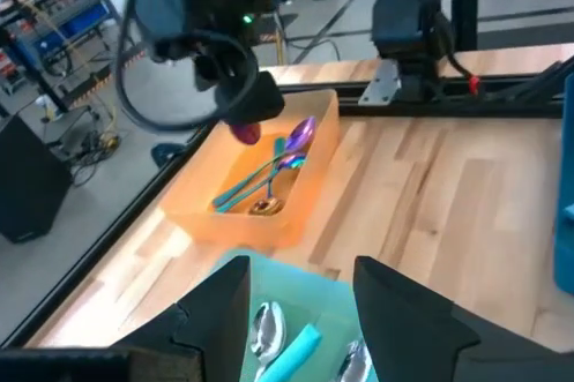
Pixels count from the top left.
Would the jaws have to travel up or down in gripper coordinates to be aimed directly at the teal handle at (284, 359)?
down
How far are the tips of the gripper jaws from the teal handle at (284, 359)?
25.0cm
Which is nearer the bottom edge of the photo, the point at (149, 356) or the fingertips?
the point at (149, 356)
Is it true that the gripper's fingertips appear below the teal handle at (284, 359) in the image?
no
